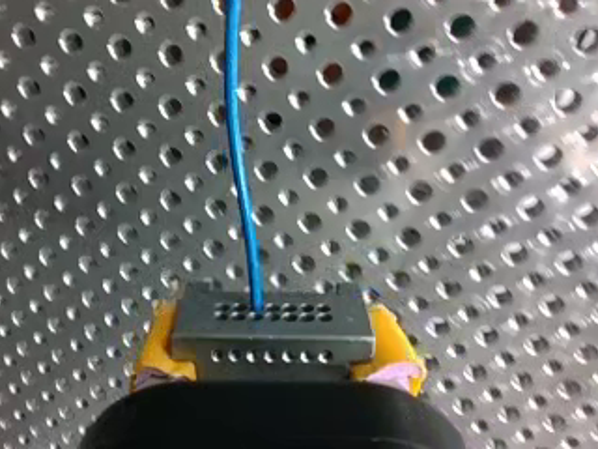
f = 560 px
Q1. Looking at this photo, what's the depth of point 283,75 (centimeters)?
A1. That's 20.9 centimeters.

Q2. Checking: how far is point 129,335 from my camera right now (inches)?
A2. Approximately 10.9 inches.

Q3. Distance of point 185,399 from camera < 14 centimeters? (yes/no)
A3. Yes.

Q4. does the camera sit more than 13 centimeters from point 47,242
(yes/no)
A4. Yes.

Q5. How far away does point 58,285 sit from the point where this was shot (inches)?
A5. Depth: 10.5 inches.

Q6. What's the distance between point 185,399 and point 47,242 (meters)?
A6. That's roughly 0.203 meters.

